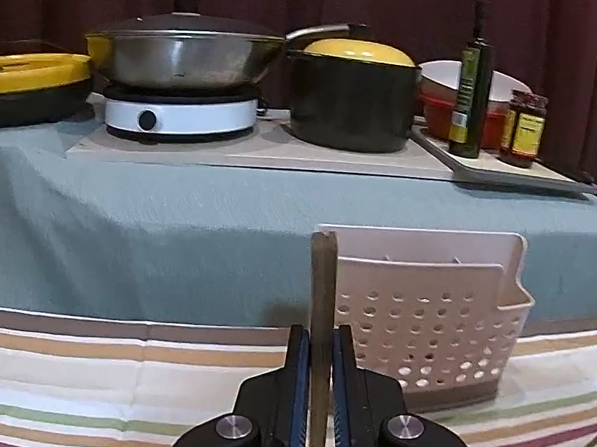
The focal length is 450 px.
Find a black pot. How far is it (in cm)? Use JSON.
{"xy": [351, 92], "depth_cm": 66.3}
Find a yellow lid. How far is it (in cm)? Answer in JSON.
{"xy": [351, 49], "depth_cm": 65.1}
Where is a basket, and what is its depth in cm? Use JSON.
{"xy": [436, 305], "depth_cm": 32.2}
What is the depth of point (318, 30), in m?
0.778
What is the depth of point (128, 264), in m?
0.528
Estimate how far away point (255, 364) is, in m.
0.408
